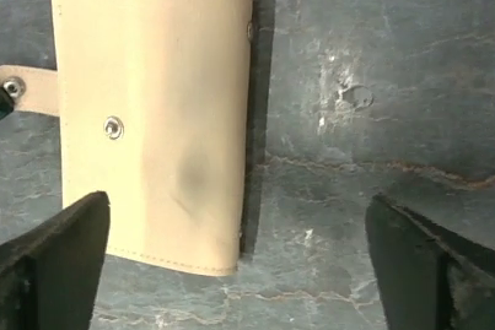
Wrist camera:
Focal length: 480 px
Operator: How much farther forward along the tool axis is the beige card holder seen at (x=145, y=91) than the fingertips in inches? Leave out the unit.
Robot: 1.7
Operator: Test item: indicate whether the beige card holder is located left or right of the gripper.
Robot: left
